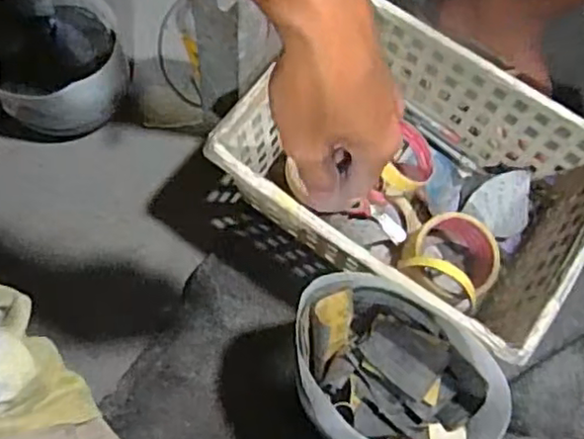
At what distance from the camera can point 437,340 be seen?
0.592 meters

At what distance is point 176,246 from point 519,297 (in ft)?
1.151

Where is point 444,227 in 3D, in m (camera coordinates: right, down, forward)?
(0.161, 0.009, 0.685)

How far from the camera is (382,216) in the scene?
2.213 feet

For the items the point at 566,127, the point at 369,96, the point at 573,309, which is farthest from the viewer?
the point at 573,309

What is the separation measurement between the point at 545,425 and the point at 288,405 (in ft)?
0.827

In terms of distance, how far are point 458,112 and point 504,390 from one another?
0.999 feet

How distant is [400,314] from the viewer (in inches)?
23.88

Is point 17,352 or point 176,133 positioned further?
point 176,133

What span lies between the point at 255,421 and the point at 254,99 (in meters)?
0.306

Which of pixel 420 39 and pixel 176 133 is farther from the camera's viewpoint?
pixel 176 133

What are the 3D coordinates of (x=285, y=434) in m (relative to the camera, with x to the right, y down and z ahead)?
(-0.007, 0.206, 0.622)

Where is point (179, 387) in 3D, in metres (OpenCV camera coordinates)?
(-0.110, 0.164, 0.635)

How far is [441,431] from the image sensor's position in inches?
21.23

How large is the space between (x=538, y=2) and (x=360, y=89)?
420 millimetres

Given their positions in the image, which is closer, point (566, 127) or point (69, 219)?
point (566, 127)

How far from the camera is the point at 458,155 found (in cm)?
72.0

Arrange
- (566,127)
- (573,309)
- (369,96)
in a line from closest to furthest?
(369,96), (566,127), (573,309)

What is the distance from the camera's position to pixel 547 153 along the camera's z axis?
647 millimetres

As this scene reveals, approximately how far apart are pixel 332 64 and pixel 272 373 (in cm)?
41.6

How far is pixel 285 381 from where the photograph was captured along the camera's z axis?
0.631m

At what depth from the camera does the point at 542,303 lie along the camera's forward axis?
1.728ft

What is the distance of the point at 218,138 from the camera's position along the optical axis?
56.1cm
